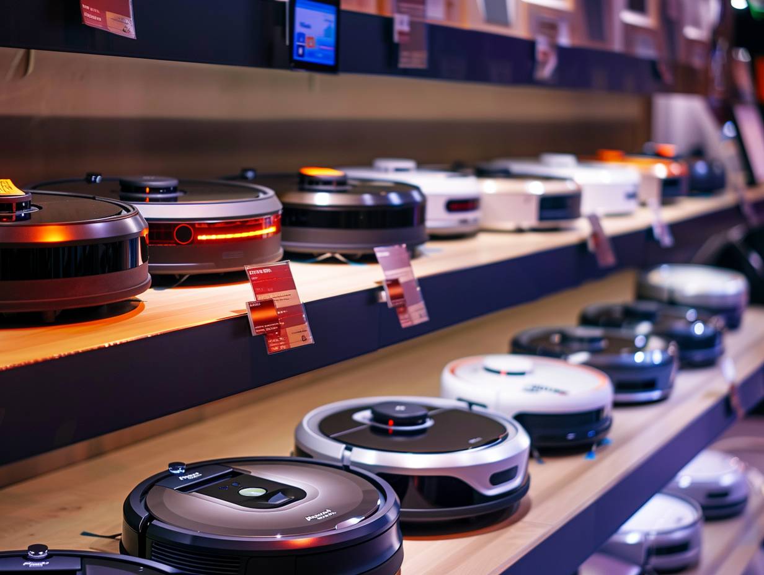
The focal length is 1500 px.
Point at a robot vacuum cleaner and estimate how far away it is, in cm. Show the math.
Location: (195, 219)
Opposite edges: (35, 184), (279, 242)
Size in pixels = √((279 − 35)² + (242 − 184)²) = 251 px
True size ≈ 35.5 cm
Distance from the camera = focal length × true size ÷ size in pixels = 1500 × 35.5 ÷ 251 = 212.2 cm
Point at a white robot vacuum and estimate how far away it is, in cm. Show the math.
Location: (425, 453)
Opposite edges: (299, 424), (529, 479)
Size in pixels = √((529 − 299)² + (479 − 424)²) = 236 px
True size ≈ 36.4 cm
Distance from the camera = focal length × true size ÷ size in pixels = 1500 × 36.4 ÷ 236 = 231.4 cm
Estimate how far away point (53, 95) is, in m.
2.409
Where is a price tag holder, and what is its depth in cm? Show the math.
Location: (277, 308)
Opposite edges: (263, 265), (289, 349)
Size in pixels = √((289 − 263)² + (349 − 265)²) = 88 px
True size ≈ 11.7 cm
Distance from the camera = focal length × true size ÷ size in pixels = 1500 × 11.7 ÷ 88 = 199.4 cm
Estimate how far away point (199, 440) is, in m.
2.647
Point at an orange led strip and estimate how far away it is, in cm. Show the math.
Location: (237, 234)
Opposite edges: (196, 238), (275, 230)
Size in pixels = √((275 − 196)² + (238 − 230)²) = 79 px
True size ≈ 11.0 cm
Distance from the camera = focal length × true size ÷ size in pixels = 1500 × 11.0 ÷ 79 = 208.9 cm
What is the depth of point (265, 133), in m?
2.935
